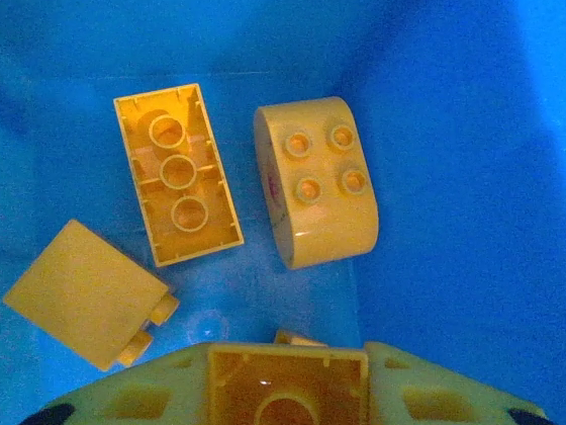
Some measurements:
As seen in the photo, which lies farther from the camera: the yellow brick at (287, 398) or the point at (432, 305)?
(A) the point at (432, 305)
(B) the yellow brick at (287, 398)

(A)

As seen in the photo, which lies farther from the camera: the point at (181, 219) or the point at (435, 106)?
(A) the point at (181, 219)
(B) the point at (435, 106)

(A)

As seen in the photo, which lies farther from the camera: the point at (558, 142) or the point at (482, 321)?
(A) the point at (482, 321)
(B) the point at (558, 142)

(A)

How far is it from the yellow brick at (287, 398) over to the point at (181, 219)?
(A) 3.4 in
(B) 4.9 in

(A)

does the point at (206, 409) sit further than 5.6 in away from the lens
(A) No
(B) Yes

(A)

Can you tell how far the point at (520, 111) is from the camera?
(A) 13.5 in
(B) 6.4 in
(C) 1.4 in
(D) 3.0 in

(D)

